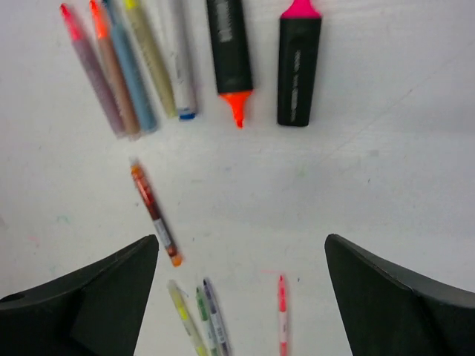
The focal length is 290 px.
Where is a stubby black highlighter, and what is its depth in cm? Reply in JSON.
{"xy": [300, 22], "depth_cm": 18.3}
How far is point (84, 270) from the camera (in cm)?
9.4
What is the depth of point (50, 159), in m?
0.285
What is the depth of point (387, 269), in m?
0.096
